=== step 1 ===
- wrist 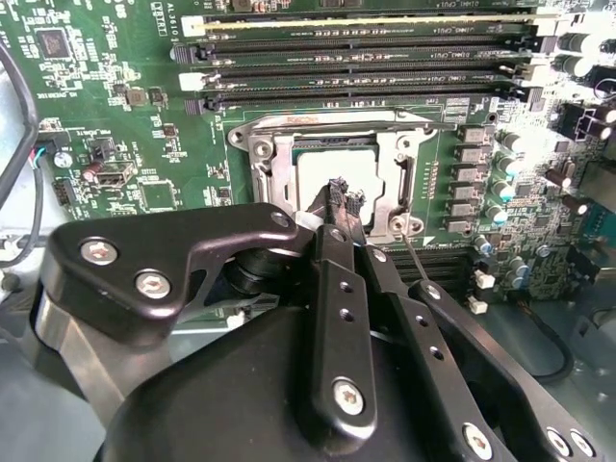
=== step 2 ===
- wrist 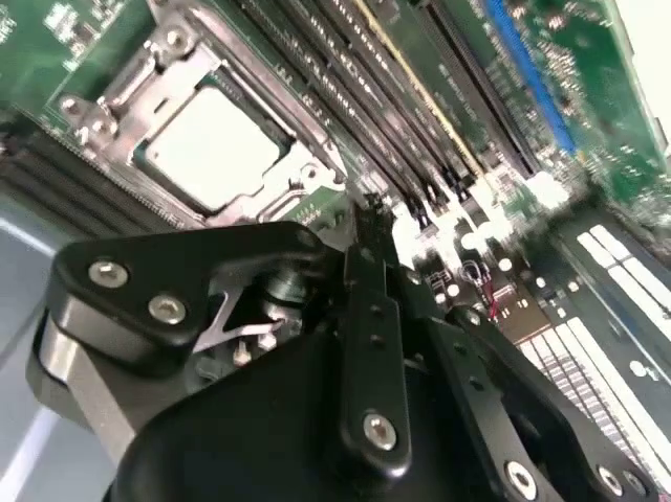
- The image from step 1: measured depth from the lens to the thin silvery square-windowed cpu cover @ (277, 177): 190 millimeters.
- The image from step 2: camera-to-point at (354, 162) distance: 180 millimeters.
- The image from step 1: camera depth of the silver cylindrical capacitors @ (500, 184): 202 millimeters.
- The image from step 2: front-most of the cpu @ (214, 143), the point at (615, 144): The point at (615, 144).
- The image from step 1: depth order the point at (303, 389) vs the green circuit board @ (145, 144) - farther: The green circuit board @ (145, 144).
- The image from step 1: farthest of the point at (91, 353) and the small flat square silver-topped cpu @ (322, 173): The small flat square silver-topped cpu @ (322, 173).
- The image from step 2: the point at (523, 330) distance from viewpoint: 209 millimeters.
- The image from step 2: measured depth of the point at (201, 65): 147 millimeters.
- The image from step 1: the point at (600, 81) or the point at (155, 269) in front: The point at (155, 269).
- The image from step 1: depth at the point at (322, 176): 191 millimeters.
